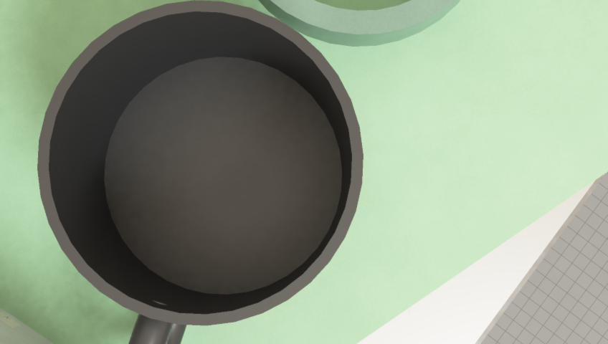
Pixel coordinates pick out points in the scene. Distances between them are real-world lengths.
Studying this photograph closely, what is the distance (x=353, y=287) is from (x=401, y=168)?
0.143 ft

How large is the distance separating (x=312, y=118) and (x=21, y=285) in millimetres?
113

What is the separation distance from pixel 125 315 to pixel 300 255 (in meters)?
0.062

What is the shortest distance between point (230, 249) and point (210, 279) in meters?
0.012

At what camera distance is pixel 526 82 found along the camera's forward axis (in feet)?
1.213

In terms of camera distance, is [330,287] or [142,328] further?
[330,287]

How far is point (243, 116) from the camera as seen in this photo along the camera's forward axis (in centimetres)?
36.5

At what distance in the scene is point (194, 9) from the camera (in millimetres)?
287

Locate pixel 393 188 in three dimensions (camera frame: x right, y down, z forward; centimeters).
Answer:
(3.0, 0.6, 36.8)

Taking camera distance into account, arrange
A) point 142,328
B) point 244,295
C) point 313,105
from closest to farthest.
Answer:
point 142,328, point 244,295, point 313,105

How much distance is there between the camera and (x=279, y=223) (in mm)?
364

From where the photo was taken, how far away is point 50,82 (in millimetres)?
370

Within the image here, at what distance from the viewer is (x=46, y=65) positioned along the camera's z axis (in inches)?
14.58

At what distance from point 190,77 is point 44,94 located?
5.0cm

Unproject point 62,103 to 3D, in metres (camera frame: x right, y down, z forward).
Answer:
(-0.064, -0.018, 0.287)

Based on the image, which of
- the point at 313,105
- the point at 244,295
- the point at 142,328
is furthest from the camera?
the point at 313,105

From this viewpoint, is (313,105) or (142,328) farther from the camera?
(313,105)

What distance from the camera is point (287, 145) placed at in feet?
1.197

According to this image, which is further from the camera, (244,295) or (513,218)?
(513,218)

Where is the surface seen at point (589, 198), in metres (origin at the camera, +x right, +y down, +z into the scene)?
(0.269, 0.025, 1.024)

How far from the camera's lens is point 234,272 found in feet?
1.191

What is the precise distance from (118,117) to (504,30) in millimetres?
134

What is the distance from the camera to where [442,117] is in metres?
0.369
